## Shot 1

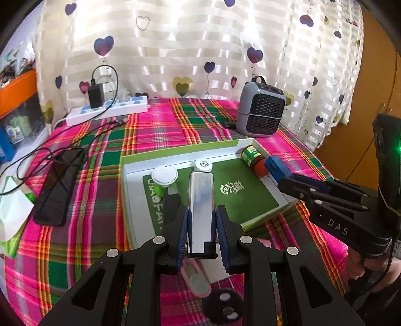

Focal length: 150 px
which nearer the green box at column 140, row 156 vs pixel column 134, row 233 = Pixel column 134, row 233
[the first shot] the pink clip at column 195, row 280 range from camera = 11.9 centimeters
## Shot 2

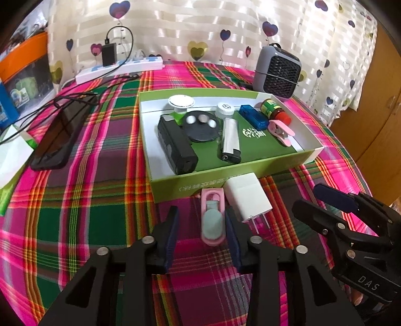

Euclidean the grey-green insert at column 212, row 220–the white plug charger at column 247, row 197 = 3.7 centimeters
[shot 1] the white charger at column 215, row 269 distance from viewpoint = 13.2 centimeters
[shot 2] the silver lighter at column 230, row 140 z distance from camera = 17.7 centimeters
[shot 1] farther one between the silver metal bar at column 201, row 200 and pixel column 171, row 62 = Pixel column 171, row 62
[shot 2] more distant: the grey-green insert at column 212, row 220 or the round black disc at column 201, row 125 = The round black disc
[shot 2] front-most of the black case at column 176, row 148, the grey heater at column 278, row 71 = The black case
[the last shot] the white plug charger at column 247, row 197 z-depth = 12.7 centimeters
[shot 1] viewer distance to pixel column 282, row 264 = 5.9 centimeters
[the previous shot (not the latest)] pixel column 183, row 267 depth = 12.9 centimeters
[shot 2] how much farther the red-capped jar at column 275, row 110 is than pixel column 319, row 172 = 3.1 centimeters
